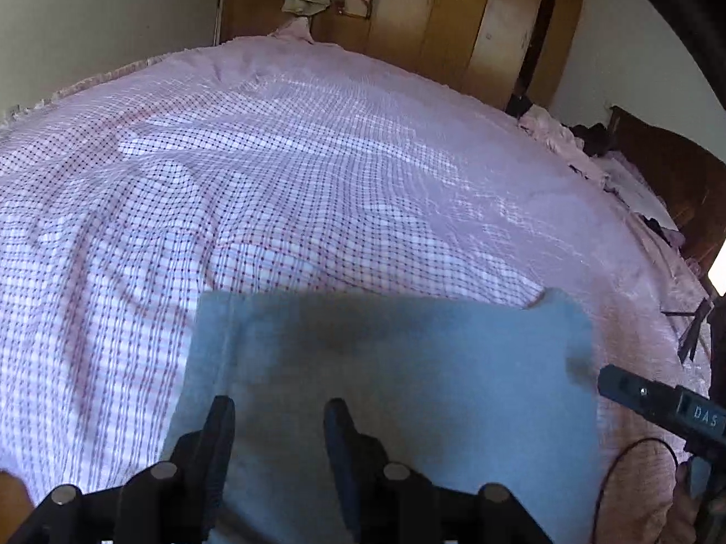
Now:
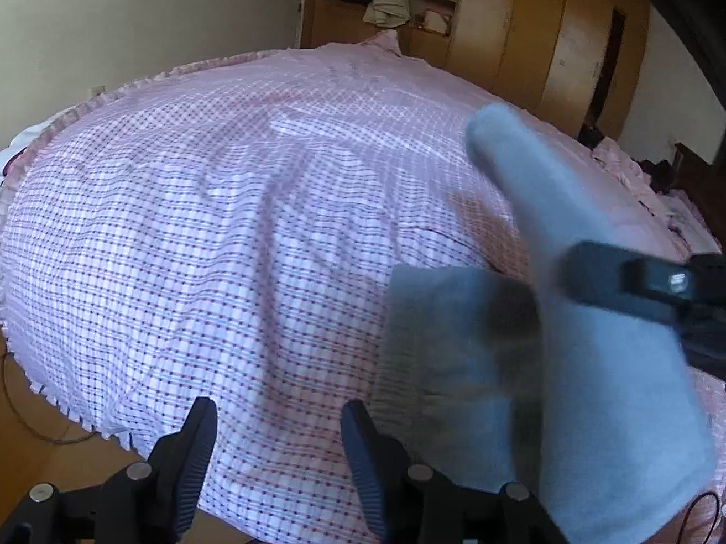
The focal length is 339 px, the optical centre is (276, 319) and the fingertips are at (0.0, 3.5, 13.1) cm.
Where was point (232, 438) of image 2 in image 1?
[64, 475]
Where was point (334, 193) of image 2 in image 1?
[155, 217]
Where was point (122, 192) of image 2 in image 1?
out of view
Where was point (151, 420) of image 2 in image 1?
[11, 459]
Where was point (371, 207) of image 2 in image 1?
[185, 228]
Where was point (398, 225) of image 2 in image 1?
[215, 242]
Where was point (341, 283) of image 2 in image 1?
[146, 318]
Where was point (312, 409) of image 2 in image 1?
[125, 447]
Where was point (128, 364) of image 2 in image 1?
out of view
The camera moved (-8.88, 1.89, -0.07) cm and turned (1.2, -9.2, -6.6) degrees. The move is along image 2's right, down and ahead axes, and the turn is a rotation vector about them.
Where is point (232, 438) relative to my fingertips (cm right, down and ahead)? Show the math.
Same point in image 1: (64, 475)
Lens distortion: too large to triangulate
Depth ≈ 18.2 cm
Right of the camera ≈ -2.5 cm
Down from the camera ≈ 6.7 cm
From the fingertips = (right, down, depth) − fingertips = (-2.5, 6.7, 18.2) − (0.0, 3.5, 13.1) = (-2.5, 3.2, 5.1) cm
Is that point where the fingertips would close? no
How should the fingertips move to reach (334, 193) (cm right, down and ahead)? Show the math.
Same point in image 1: (155, 217)
Lens distortion: too large to triangulate
Depth ≈ 24.7 cm
Right of the camera ≈ 4.5 cm
Down from the camera ≈ -9.8 cm
From the fingertips = (right, down, depth) − fingertips = (4.5, -9.8, 24.7) − (0.0, 3.5, 13.1) = (4.5, -13.3, 11.6) cm
Is that point where the fingertips would close? no
